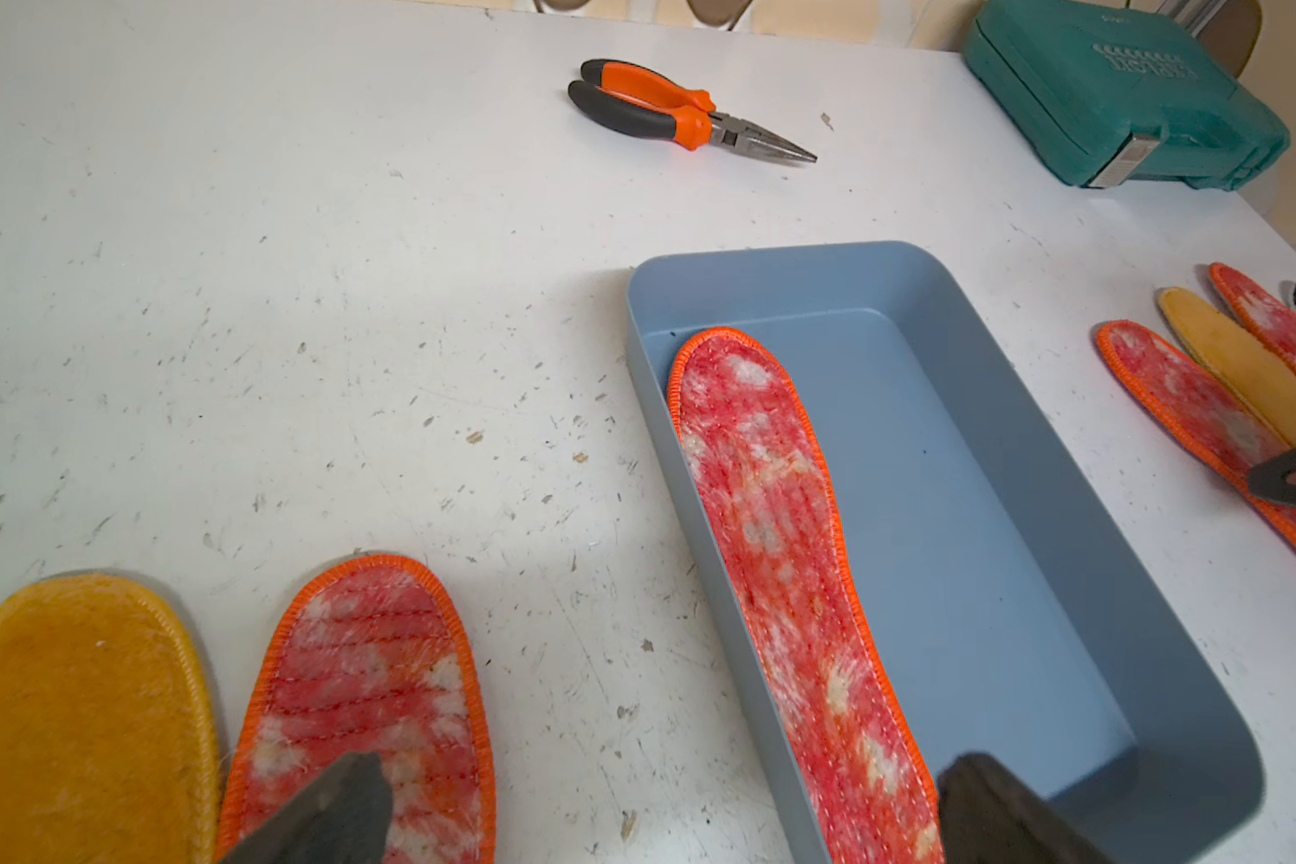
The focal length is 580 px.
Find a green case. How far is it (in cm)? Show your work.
Pixel: (1118, 90)
Edges: (971, 73), (1289, 133)
Size in pixels = sqrt((1289 - 971)**2 + (133 - 73)**2) = 324 px
True size ~ 27.3 cm
Distance = focal length * true size / size in pixels = 580 * 27.3 / 324 = 48.9 cm
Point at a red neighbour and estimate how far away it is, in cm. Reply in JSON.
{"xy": [369, 701], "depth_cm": 18.7}
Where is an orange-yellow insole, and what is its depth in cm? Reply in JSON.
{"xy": [37, 764], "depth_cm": 16.2}
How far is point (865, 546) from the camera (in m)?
0.264
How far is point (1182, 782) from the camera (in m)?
0.231
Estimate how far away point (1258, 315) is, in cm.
43.3
